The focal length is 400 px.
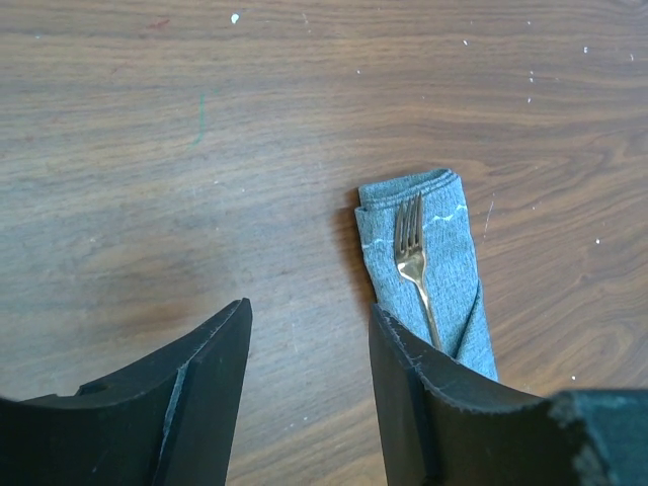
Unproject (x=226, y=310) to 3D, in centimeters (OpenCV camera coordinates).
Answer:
(-3.5, 2.1, 13.2)

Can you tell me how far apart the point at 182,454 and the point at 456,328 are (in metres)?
0.245

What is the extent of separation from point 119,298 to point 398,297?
0.543ft

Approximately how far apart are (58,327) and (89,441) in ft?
0.610

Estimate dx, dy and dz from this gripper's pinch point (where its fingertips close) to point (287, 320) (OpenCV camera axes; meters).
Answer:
(-0.020, 0.023, 0.105)

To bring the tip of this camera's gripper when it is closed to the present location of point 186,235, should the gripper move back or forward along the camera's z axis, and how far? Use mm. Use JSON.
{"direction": "forward", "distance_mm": 78}

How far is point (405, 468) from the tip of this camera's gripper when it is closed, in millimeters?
75

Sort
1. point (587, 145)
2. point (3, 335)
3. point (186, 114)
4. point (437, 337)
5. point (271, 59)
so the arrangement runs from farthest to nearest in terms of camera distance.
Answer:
point (587, 145) → point (437, 337) → point (271, 59) → point (186, 114) → point (3, 335)

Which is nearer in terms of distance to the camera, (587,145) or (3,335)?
(3,335)

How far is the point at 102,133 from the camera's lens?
207 millimetres

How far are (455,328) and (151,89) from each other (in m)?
0.251

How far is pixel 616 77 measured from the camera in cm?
42.1

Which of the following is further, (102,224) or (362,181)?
(362,181)

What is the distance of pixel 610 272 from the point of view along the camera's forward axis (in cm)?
41.4

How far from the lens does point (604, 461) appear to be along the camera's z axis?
1.18 inches

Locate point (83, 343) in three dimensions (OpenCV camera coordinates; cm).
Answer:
(-12.8, 5.1, 20.3)

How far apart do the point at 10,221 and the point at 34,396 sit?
8.7cm

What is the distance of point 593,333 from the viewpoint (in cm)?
40.2

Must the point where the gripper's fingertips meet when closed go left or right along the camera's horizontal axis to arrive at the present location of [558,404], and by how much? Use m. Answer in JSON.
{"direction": "right", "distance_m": 0.028}

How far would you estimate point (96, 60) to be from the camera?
0.206 metres

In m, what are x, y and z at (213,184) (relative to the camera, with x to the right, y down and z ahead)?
(-0.069, -0.036, 0.232)

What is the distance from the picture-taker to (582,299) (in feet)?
1.290

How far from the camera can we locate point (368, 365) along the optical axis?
0.280m

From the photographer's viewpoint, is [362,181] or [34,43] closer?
[34,43]

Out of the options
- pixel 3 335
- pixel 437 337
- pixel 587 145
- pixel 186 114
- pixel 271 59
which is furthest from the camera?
pixel 587 145

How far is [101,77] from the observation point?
207 millimetres

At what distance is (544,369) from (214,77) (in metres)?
0.370
